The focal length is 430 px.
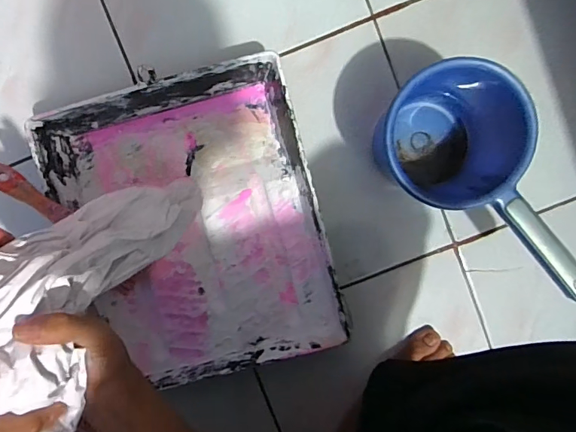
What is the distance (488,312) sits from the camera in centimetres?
59.8

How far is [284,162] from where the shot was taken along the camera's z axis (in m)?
0.529

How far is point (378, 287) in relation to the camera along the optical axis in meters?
0.605

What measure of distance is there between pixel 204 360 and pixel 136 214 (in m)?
0.242

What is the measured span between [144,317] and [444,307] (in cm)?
38.9

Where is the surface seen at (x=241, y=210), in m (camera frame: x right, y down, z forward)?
(-0.057, -0.007, 0.524)

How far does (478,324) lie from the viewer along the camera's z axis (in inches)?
23.47

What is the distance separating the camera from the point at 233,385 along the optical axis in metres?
0.549

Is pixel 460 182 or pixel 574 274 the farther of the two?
pixel 460 182

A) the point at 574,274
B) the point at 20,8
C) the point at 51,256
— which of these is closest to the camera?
the point at 51,256

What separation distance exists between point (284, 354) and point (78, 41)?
0.457 metres

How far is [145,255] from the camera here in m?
0.381

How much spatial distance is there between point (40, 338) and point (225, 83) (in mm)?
348

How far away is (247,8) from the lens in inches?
20.95

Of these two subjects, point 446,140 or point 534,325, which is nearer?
point 446,140

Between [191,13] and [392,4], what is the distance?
0.244m

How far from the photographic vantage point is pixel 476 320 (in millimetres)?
597

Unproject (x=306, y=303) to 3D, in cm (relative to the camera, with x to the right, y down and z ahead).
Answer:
(2.1, 10.8, 53.5)

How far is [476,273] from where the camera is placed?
23.31 inches

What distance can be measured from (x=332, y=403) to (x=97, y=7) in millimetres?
600

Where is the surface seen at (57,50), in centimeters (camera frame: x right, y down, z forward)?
(-28.8, -20.8, 51.8)

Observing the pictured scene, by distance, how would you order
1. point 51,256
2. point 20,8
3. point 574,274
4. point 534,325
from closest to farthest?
point 51,256 → point 574,274 → point 20,8 → point 534,325
